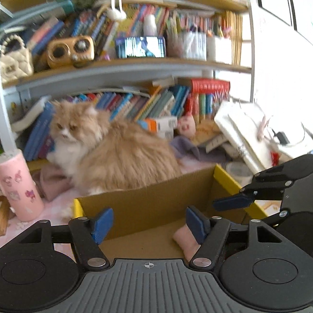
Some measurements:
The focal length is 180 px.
Say the depth of the pink cylinder at <18, 185>. Answer in inches. Answer: about 11.8 inches
Give me the range from the camera to the crowded bookshelf at <124, 70>. Answer in inches. Answer: about 22.4 inches
Give me the range from the camera to the long-haired cat at <111, 154>. Answer in inches. Answer: about 16.0 inches
In the actual world, the long-haired cat at <111, 154> is how far from the crowded bookshelf at <124, 70> (inches)? Answer: about 13.3 inches
If you measured from the camera, would the spot at pixel <11, 133> or the spot at pixel <105, 51> be closer? Answer: the spot at pixel <11, 133>
What's the depth to the spot at pixel <177, 38> (inches)? Answer: about 19.1 inches
What's the z-distance of the spot at pixel <240, 194> from the camera (inches)? Answer: about 7.2 inches
Is the spot at pixel <109, 14> more in the foreground than the spot at pixel <188, 15>? (yes/no) Answer: yes
